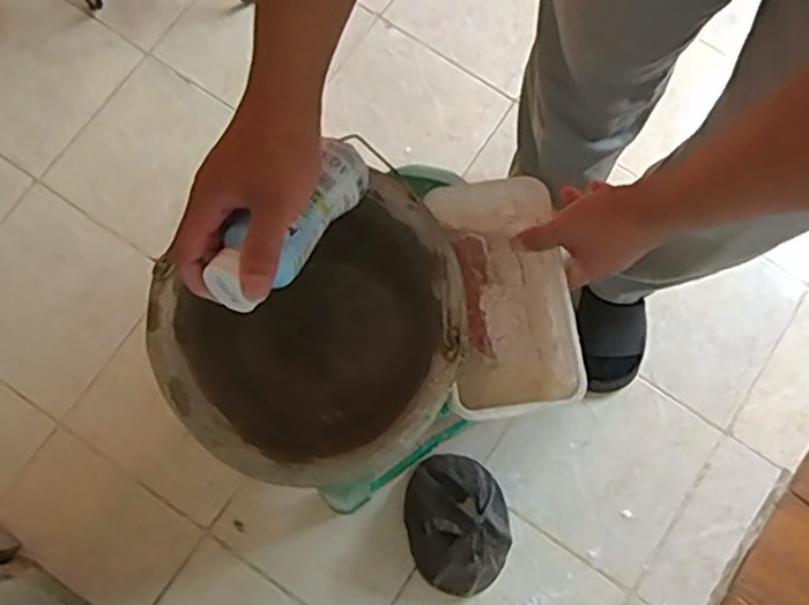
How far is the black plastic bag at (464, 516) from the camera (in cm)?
102.1
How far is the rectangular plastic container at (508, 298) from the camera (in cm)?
66.0
